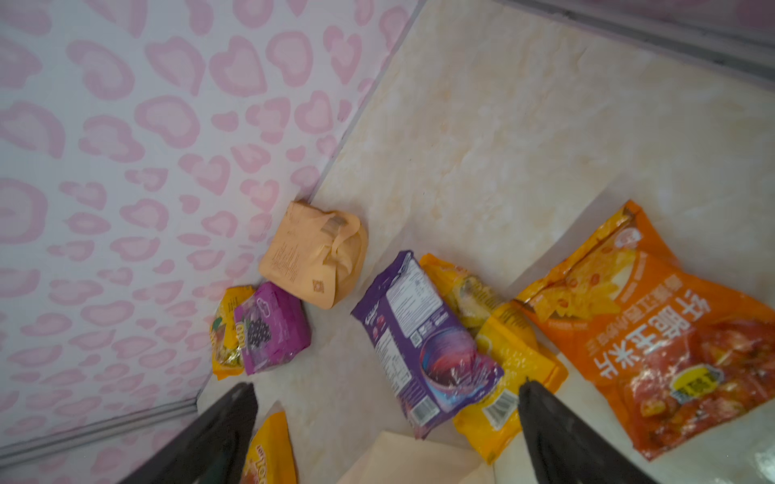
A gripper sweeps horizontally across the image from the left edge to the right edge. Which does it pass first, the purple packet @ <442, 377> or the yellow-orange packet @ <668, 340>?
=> The purple packet
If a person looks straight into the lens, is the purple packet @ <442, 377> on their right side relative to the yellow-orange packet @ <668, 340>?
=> Yes
